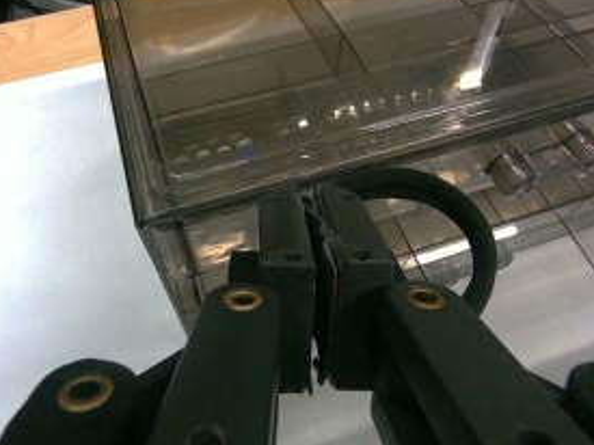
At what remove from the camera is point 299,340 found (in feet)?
0.268

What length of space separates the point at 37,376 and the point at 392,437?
6.51 inches

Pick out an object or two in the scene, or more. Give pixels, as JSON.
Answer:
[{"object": "black ring", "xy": [463, 234]}]

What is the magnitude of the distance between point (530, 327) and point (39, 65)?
332 mm

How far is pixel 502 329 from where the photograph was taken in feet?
0.676

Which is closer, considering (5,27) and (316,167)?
(316,167)

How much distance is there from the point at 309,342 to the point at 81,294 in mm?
157

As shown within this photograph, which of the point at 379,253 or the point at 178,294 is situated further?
the point at 178,294

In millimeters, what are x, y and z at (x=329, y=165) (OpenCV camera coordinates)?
(7, -12, 98)

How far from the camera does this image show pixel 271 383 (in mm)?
57

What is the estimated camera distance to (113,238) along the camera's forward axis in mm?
219

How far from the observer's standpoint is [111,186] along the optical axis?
234 mm

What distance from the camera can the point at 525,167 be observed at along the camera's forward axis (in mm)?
139

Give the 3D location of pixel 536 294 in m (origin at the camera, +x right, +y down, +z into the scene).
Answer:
(0.105, 0.032, 0.215)

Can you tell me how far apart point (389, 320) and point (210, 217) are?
5.4cm

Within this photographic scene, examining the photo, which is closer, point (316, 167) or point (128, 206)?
point (316, 167)

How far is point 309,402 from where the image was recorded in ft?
0.609

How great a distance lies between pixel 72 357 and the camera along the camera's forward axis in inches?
7.45
